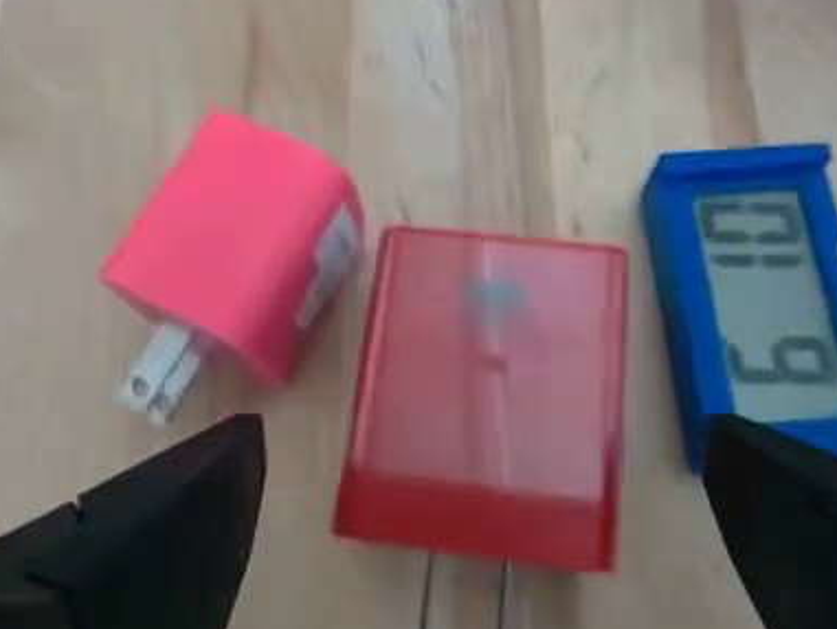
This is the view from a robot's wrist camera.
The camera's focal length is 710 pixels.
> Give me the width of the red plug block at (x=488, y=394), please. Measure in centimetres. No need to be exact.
Just about 4 centimetres.
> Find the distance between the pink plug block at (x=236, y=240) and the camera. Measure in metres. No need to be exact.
0.12 metres, roughly.
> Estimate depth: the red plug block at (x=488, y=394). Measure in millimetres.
That's 115 millimetres.
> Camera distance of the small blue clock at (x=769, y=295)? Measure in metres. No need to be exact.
Looks like 0.13 metres.
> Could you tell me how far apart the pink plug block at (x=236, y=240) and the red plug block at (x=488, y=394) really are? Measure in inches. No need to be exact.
I'd say 2 inches.
